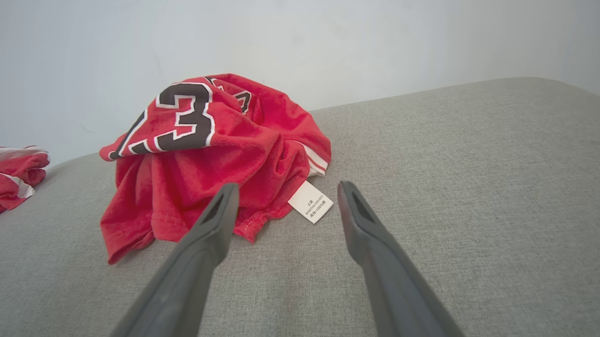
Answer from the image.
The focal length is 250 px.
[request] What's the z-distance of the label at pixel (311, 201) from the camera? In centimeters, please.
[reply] approximately 22.1 centimeters
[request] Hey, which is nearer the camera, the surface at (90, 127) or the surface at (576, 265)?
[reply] the surface at (576, 265)
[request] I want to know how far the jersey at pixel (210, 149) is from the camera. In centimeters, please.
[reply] approximately 19.1 centimeters
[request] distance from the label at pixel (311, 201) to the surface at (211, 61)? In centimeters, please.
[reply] approximately 50.9 centimeters
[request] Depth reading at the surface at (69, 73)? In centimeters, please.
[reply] approximately 63.2 centimeters
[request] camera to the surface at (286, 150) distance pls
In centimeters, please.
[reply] approximately 22.4 centimeters
